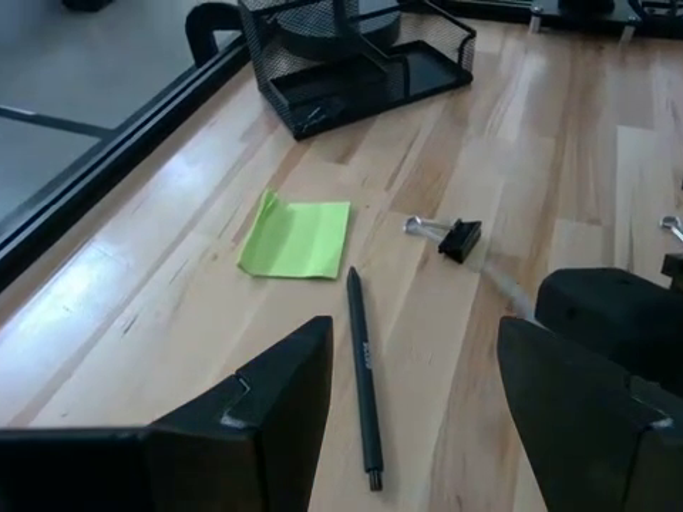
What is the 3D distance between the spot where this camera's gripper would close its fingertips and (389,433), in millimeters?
164

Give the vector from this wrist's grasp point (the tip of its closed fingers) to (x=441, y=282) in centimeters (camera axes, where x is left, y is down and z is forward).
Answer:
(-5.0, -0.2, 20.8)

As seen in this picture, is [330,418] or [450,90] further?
[450,90]

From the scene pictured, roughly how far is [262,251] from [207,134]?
0.585 ft

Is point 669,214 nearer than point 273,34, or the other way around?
point 669,214

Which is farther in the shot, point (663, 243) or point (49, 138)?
point (49, 138)

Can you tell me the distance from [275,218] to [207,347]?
0.387 feet

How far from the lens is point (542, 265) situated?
0.32 m

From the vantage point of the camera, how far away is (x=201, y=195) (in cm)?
40.3

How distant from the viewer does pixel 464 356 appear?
27.7cm

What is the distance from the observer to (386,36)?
54.0cm

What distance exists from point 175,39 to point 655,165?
294.0cm

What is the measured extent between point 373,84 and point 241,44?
0.669 ft

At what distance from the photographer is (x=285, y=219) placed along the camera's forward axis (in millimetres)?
372

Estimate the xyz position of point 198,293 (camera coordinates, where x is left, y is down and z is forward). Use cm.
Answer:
(9.9, 2.6, 33.2)

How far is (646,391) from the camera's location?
65 mm

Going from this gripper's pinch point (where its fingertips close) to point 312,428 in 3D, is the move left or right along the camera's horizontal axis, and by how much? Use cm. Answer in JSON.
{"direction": "left", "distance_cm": 2.5}

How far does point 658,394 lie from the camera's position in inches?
2.51

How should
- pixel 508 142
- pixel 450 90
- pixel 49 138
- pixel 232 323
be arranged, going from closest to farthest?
pixel 232 323, pixel 508 142, pixel 450 90, pixel 49 138

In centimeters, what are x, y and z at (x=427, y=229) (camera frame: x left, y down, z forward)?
(-6.7, -2.0, 35.1)

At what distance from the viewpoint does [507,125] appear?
1.415 ft

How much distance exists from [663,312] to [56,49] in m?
3.38

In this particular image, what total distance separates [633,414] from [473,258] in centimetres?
27.5

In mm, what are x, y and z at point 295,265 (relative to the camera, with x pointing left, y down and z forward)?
(33, 7, 339)

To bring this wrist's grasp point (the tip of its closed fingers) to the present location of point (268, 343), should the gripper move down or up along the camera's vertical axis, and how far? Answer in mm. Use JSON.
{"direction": "down", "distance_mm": 36}

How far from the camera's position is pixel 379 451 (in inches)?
9.53

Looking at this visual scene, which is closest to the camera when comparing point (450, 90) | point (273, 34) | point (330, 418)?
point (330, 418)
